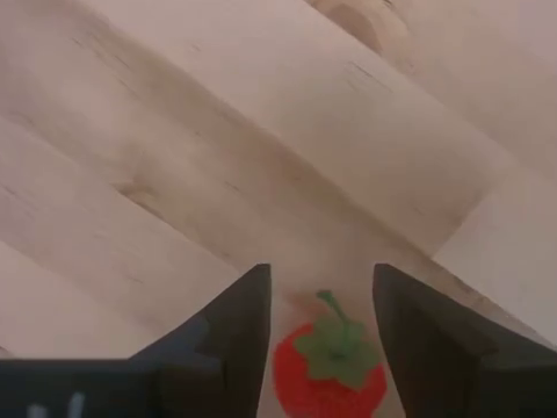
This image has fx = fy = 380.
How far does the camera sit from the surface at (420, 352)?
Approx. 7.5 cm.
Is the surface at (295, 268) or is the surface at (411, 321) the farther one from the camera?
The surface at (295, 268).
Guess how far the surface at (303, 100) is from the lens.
Approx. 12.9 cm.
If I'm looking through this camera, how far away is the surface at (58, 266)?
Approx. 15.6 cm.
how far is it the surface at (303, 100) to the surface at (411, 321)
Approx. 8.2 cm.
